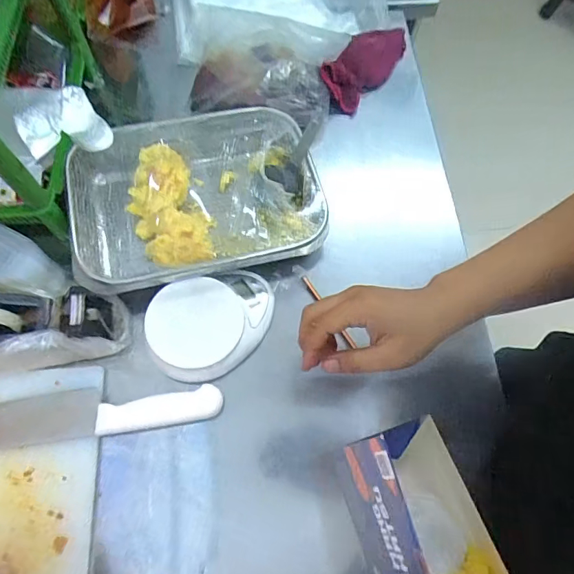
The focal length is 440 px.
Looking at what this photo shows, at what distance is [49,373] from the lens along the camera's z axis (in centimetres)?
47.7

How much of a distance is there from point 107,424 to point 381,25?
0.805m

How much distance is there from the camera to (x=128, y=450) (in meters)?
0.473

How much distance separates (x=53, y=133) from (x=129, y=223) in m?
0.137

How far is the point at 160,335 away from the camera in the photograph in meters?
0.475

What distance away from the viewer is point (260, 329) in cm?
51.1

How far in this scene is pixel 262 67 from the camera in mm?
596

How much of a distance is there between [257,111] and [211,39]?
0.171 metres

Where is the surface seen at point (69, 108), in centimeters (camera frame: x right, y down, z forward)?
(-27.1, -22.3, 55.0)

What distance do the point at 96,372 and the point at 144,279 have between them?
0.384 ft

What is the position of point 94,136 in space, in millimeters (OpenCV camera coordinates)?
(-235, -184, 538)

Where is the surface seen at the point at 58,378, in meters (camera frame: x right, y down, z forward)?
(-0.247, 0.099, 0.477)

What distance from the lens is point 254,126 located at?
1.891 ft

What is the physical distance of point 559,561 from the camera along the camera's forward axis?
44.2 cm

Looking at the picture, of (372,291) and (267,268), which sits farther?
(267,268)

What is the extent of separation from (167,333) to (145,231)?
146mm

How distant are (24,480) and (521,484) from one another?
0.514 m

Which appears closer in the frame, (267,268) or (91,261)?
(91,261)

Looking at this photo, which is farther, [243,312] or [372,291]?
[243,312]

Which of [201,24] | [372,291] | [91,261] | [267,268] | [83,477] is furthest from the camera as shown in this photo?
[201,24]

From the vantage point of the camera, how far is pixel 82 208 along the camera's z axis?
1.717 ft

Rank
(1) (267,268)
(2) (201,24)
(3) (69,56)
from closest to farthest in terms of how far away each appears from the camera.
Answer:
(1) (267,268), (3) (69,56), (2) (201,24)

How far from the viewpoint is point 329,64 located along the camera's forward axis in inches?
24.27
